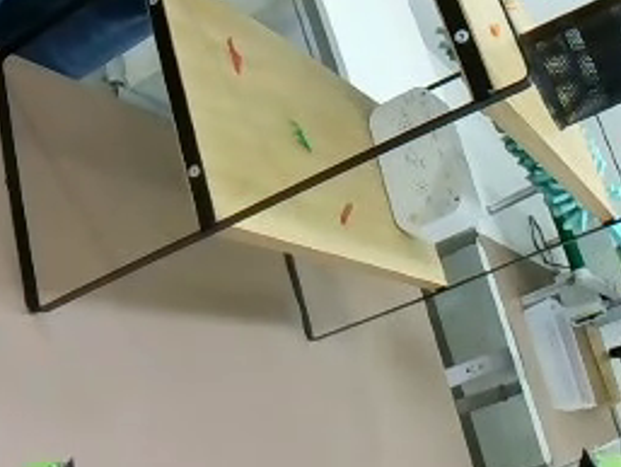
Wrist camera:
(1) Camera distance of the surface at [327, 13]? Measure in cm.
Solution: 128.2 cm
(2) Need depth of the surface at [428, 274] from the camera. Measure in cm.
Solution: 82.1 cm
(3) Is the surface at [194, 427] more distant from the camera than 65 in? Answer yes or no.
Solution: no
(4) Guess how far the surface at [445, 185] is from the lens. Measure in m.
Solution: 0.817 m
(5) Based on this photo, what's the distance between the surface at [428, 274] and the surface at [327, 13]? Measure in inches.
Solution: 23.5 in
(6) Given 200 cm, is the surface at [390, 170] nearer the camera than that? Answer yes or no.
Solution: yes
